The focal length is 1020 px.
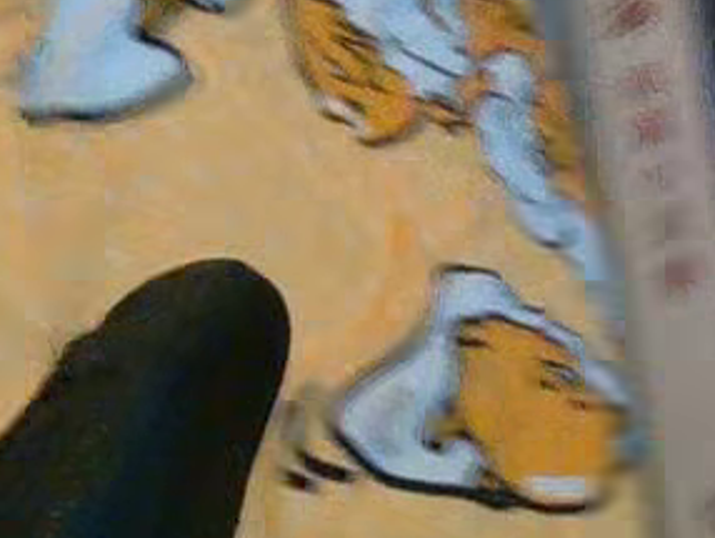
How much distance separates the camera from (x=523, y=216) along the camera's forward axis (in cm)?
65.7

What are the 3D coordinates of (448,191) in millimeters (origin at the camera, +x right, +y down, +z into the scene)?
(54, -45, 588)

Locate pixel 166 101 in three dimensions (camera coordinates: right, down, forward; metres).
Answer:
(-0.078, -0.070, 0.435)

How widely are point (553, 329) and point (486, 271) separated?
0.190ft

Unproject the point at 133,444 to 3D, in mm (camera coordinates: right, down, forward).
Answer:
(-15, 12, 71)

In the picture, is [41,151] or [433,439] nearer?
[41,151]

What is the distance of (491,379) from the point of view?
19.25 inches

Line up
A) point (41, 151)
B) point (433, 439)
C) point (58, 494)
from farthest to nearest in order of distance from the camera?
point (433, 439)
point (41, 151)
point (58, 494)

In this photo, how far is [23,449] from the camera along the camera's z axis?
2.81 inches

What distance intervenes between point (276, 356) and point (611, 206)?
0.038m

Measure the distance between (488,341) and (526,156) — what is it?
0.877ft

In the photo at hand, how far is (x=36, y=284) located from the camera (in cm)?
32.6

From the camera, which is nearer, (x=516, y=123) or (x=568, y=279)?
(x=568, y=279)

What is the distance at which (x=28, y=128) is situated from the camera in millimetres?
366

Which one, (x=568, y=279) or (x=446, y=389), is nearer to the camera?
(x=446, y=389)

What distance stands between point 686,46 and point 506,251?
0.517 meters

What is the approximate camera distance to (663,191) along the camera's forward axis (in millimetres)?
82

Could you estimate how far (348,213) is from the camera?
487 millimetres

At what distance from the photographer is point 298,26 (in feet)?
1.862

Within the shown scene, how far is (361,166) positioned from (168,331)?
0.444 metres

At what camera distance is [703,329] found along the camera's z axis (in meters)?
0.087

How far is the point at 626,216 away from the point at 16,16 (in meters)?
0.331

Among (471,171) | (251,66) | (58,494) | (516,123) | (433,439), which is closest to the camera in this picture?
(58,494)
